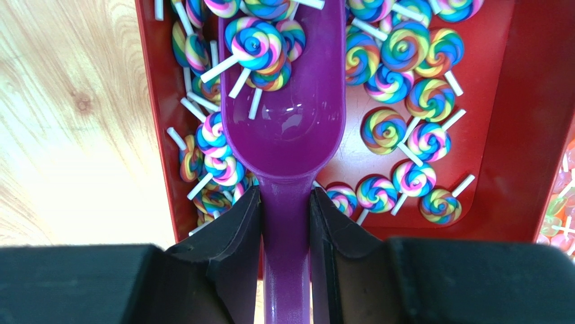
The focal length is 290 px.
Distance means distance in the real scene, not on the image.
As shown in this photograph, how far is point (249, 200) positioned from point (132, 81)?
142mm

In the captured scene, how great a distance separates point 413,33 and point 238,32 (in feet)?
0.310

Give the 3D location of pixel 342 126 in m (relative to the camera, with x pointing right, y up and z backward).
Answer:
(0.025, 0.015, -0.123)

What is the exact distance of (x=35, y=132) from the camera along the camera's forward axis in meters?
0.201

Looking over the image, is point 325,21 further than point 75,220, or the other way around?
point 75,220

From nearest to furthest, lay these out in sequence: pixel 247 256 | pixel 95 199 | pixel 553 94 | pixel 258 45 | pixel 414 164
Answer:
pixel 247 256, pixel 258 45, pixel 553 94, pixel 414 164, pixel 95 199

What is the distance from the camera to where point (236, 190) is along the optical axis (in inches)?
7.09

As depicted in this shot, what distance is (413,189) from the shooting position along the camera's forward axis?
0.188 metres

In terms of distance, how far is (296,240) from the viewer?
0.406 feet

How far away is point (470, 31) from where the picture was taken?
0.166 m

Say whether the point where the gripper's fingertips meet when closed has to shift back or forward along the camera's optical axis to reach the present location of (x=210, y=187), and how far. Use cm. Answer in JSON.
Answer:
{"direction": "forward", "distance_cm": 3.2}

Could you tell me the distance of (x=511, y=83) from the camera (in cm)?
16.5

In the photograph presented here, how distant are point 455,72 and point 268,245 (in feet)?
0.493

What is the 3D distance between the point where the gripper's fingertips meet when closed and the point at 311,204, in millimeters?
33

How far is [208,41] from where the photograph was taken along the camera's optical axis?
163 mm

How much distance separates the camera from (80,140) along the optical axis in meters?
0.206

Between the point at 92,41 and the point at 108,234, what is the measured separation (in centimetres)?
14.2

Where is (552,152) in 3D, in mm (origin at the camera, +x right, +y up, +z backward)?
(136, 4, -146)

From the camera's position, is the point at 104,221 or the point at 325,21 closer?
the point at 325,21

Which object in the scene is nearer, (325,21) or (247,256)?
(247,256)

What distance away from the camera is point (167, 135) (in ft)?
0.503

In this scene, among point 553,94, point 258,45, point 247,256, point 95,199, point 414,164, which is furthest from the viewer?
point 95,199

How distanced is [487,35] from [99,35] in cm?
24.3

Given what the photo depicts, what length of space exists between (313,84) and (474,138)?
123 mm

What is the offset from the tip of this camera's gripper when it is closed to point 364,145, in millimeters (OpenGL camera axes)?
(52, 27, -37)

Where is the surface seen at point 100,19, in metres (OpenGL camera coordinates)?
(-0.121, 0.093, -0.190)

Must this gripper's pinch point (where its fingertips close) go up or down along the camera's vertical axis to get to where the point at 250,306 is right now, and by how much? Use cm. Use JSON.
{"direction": "down", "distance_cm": 3.3}
